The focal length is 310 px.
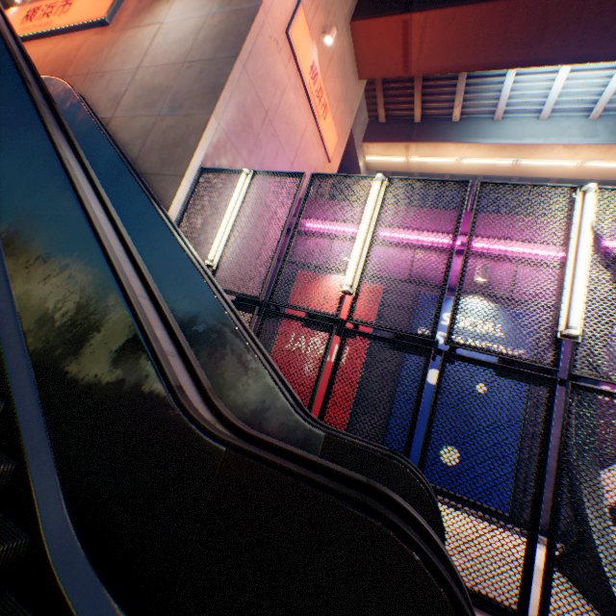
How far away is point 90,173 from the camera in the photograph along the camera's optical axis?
3096 millimetres

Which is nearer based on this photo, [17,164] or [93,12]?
[17,164]

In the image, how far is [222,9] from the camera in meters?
7.29

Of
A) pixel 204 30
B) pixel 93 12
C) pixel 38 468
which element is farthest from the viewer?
pixel 93 12

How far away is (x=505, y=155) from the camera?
46.6 feet

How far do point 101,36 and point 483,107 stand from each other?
14929 millimetres

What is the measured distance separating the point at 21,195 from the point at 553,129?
708 inches

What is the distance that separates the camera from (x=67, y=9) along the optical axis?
9688 mm

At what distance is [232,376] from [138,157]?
18.4 feet

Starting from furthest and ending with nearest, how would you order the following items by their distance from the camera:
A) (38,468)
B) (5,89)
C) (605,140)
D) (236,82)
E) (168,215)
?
(605,140)
(236,82)
(168,215)
(5,89)
(38,468)

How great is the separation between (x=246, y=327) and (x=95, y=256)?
7.41ft

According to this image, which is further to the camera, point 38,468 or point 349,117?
point 349,117

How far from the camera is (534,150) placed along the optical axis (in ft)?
44.4

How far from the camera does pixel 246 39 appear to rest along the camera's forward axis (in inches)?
261

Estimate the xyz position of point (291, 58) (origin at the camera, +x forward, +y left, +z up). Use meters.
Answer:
(8.23, 0.45, 6.68)

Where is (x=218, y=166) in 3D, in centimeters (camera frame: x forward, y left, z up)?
(664, 192, 306)

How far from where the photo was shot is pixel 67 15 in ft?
31.2

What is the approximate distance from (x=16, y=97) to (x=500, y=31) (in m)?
13.2

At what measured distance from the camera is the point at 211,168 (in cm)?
600

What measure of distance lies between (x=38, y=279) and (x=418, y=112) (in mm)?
17179

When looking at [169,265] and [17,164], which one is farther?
[169,265]

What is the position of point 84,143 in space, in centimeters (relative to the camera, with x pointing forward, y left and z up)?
(641, 465, 341)

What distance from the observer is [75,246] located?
90.8 inches
